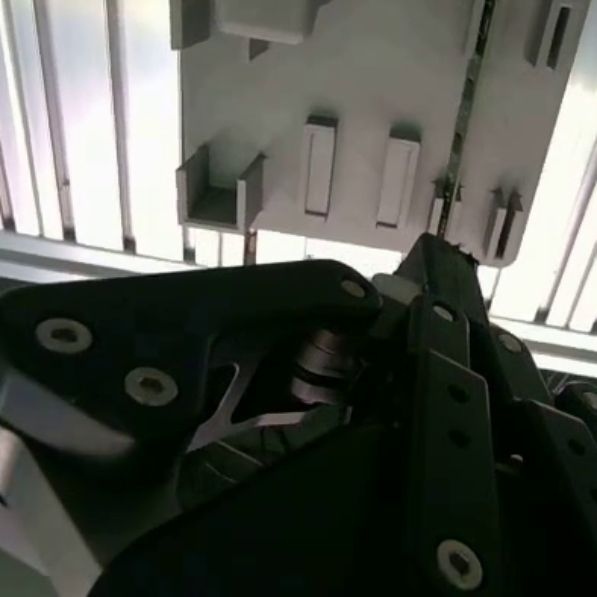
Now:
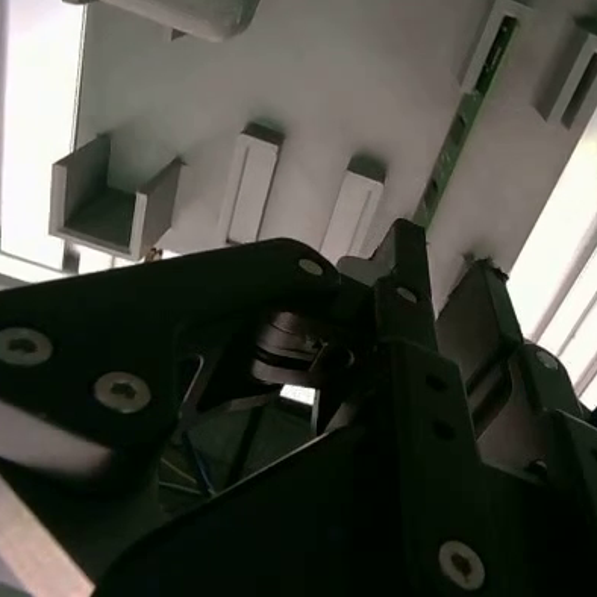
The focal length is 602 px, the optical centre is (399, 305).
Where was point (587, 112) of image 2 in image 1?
[568, 56]
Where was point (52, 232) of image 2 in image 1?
[180, 222]
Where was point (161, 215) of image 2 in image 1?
[254, 201]
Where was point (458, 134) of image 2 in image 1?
[469, 91]
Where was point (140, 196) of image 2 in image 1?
[240, 182]
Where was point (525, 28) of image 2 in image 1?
out of view
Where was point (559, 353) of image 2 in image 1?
[590, 264]
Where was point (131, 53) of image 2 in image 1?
[216, 80]
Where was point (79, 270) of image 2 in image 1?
[196, 259]
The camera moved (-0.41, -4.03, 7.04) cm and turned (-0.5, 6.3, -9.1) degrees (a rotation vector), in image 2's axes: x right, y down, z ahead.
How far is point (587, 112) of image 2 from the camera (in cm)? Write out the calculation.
Match in image 1: (568, 56)
Lens distortion: small
Corrected for the turn = (568, 56) rotated by (0.5, -6.3, 9.1) degrees = (536, 81)
Disparity in x = 536 - 587 = -51 px
Pixels from centre = 536 - 399 = 137 px
Depth = (focal length * move right - pixels from centre * move ahead) / disparity = (602 * (-0.41) - 137 * 7.04) / (-51) = (-246.82 - 964.48) / (-51) = -1211.3 / (-51) = 23.8 cm
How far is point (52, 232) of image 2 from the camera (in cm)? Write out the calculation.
Match in image 1: (180, 222)
Lens distortion: small
Corrected for the turn = (180, 222) rotated by (0.5, -6.3, 9.1) degrees = (119, 172)
Disparity in x = 119 - 52 = 67 px
Pixels from centre = 119 - 399 = -280 px
Depth = (focal length * move right - pixels from centre * move ahead) / disparity = (602 * (-0.41) - (-280) * 7.04) / 67 = (-246.82 - (-1971.2)) / 67 = 1724.38 / 67 = 25.7 cm
